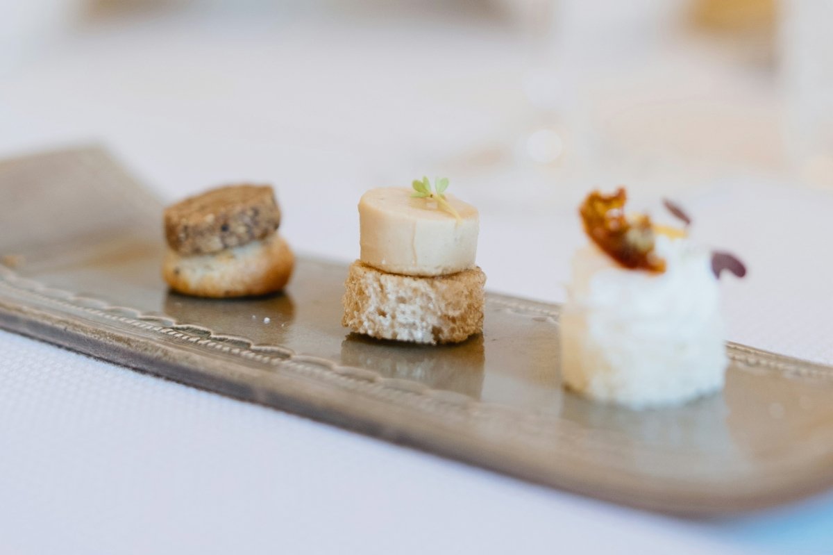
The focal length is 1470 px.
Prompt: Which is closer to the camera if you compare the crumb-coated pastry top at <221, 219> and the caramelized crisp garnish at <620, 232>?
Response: caramelized crisp garnish

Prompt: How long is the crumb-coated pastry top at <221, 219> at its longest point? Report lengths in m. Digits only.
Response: 0.029

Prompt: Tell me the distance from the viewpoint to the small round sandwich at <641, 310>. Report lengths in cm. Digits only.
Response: 29.3

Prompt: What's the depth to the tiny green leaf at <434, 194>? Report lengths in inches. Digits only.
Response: 13.4

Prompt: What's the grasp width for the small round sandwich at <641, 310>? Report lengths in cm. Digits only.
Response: 3.9

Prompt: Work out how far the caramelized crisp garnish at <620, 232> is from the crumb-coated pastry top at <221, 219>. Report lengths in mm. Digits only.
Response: 116

